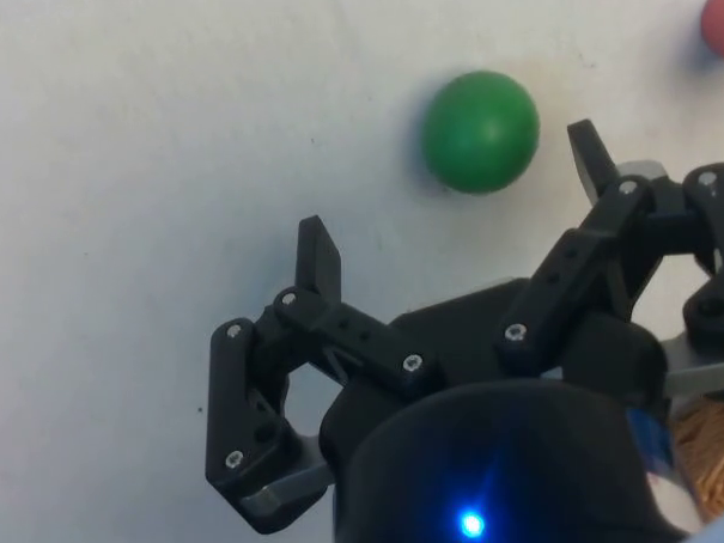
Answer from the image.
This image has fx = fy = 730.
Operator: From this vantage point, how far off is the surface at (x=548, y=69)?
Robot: 28.4cm
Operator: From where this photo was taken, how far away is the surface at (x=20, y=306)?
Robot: 33.7cm
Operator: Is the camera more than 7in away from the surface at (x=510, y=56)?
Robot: Yes
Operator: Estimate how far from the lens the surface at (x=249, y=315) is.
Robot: 34.0cm
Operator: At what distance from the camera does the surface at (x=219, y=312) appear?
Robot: 34.0cm
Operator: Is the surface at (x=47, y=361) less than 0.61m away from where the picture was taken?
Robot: Yes
